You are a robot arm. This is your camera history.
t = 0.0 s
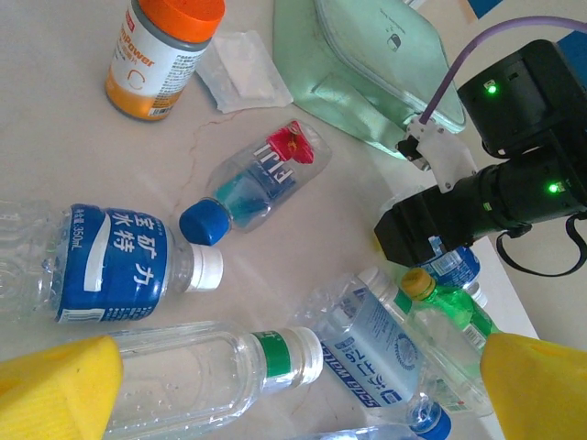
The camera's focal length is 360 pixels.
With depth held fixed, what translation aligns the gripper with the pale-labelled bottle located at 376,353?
59 mm right; 135 mm down
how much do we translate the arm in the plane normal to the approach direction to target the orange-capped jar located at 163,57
87 mm left; 66 mm up
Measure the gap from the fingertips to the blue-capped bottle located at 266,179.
Roughly 192 mm
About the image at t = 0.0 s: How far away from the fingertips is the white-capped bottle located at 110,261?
Roughly 124 mm
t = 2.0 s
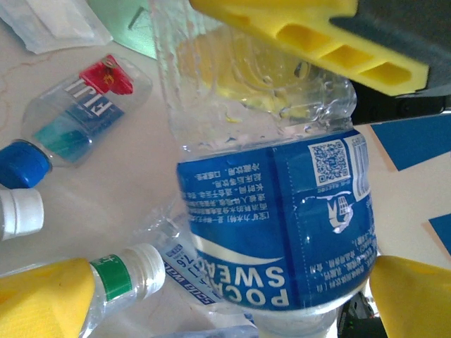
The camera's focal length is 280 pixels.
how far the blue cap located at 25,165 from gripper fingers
Roughly 163 mm
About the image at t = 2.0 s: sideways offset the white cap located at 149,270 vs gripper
59 mm left
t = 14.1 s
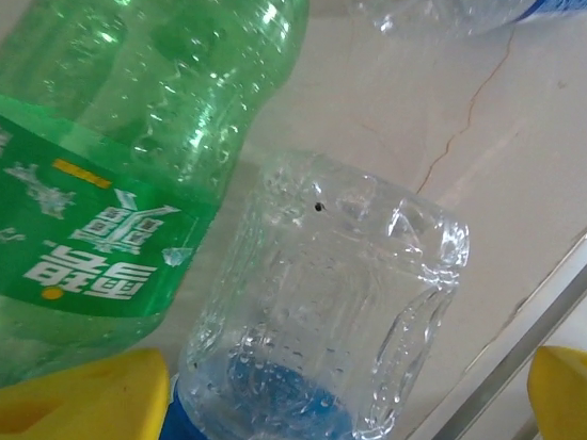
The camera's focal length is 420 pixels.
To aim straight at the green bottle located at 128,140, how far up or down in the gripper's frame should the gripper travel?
48 mm up
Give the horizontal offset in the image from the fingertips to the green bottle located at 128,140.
47 mm left
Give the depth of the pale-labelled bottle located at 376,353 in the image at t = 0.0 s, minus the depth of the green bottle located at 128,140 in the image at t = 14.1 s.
180 mm
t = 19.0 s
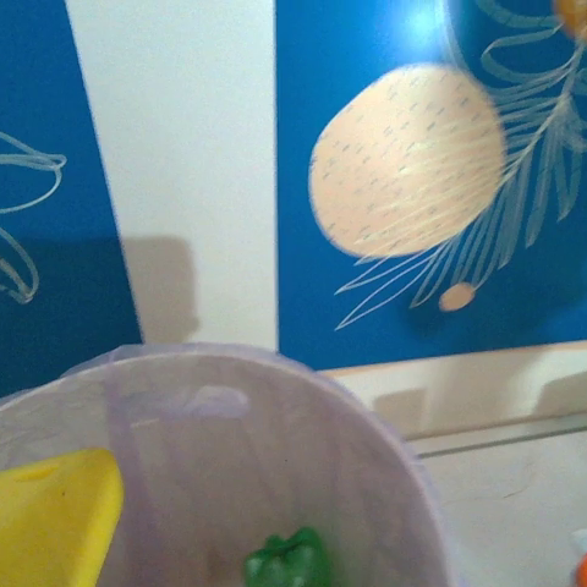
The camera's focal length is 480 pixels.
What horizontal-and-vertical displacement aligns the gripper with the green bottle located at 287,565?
48 mm left; 250 mm down
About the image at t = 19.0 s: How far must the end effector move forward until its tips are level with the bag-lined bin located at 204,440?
Roughly 184 mm
